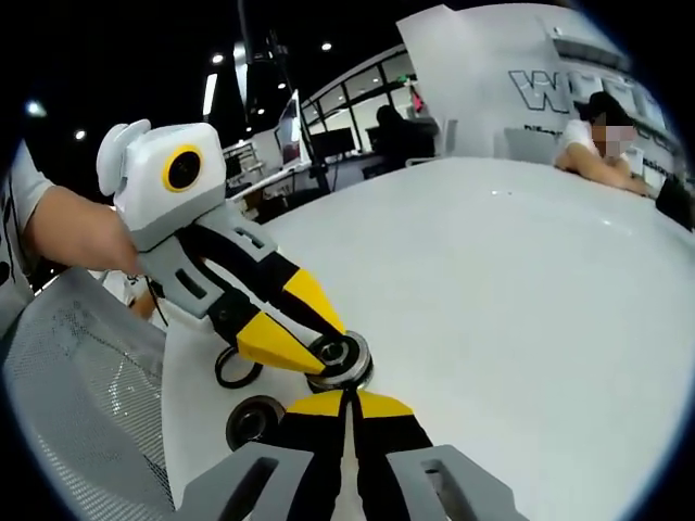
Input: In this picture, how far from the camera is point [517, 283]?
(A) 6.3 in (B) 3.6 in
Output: (A)
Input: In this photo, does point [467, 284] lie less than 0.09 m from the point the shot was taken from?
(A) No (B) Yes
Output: (A)
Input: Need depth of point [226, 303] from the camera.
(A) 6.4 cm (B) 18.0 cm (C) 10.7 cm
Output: (C)
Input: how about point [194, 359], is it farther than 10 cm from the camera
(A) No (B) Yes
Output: (B)
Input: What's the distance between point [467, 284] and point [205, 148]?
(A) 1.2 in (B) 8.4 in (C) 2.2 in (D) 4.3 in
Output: (B)
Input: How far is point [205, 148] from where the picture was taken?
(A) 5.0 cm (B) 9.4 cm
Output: (B)
